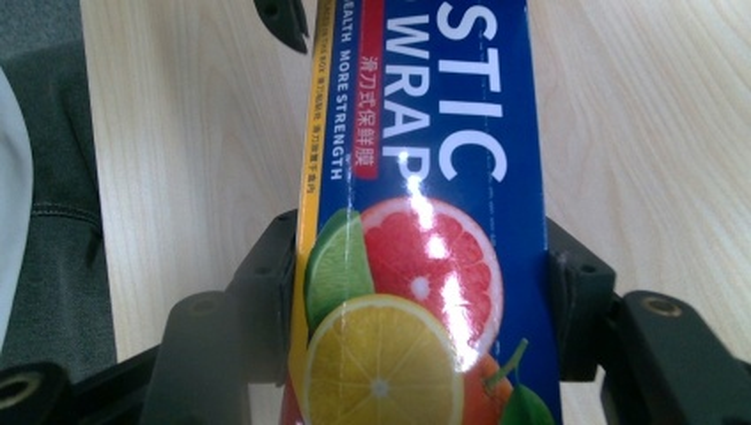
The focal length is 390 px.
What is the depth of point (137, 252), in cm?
19.0
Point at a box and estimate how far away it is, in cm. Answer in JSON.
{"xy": [424, 349], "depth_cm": 6.1}
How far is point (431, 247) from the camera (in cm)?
6.4
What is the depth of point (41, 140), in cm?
29.1
